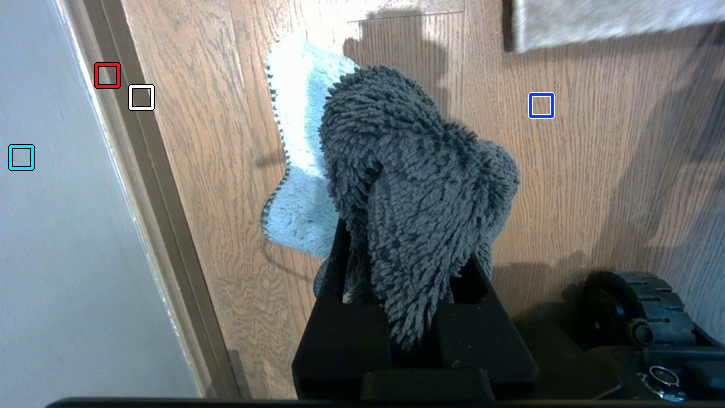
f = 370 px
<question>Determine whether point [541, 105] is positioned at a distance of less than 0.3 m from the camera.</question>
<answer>No.</answer>
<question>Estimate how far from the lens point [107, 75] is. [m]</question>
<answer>About 0.412 m.</answer>
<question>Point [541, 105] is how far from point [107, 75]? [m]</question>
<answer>About 0.517 m.</answer>
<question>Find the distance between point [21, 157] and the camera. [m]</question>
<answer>About 0.330 m.</answer>
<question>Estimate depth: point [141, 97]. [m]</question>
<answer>About 0.463 m.</answer>
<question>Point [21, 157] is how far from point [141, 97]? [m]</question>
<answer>About 0.166 m.</answer>
